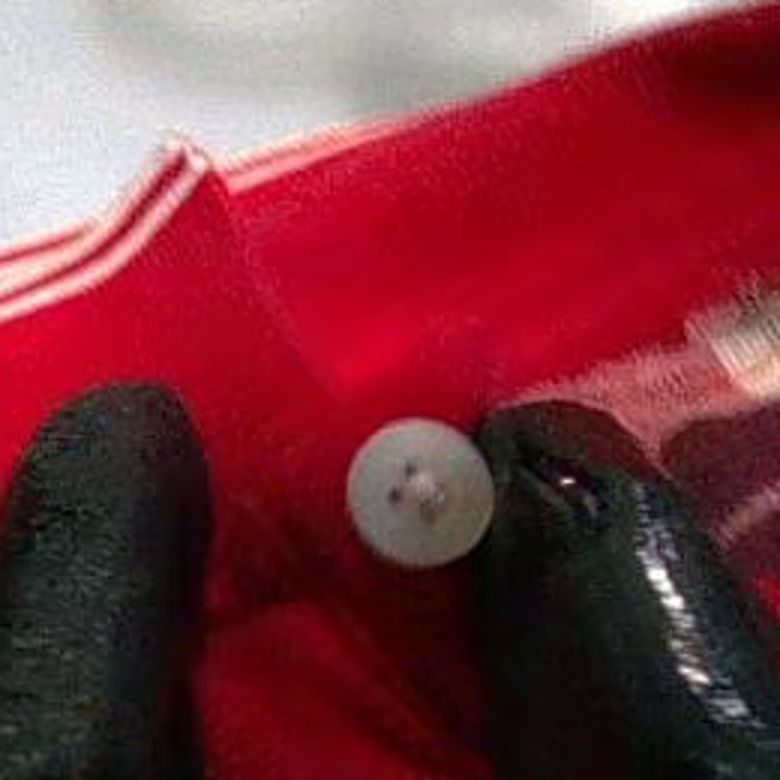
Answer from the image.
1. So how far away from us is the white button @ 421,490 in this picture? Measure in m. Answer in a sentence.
Measured from the camera, the white button @ 421,490 is 0.087 m away.
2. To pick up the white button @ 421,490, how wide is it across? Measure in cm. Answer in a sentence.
The real-world width of the white button @ 421,490 is close to 1.0 cm.
